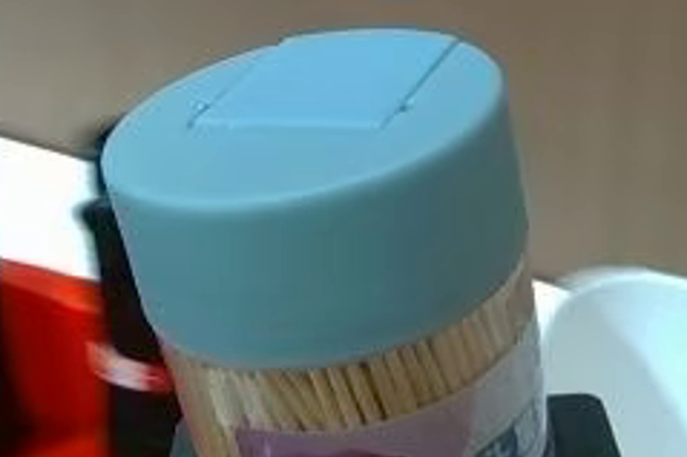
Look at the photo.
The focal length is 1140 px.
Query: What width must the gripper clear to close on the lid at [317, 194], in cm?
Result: 4.2cm
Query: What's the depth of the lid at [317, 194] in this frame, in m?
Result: The lid at [317, 194] sits about 0.109m away.
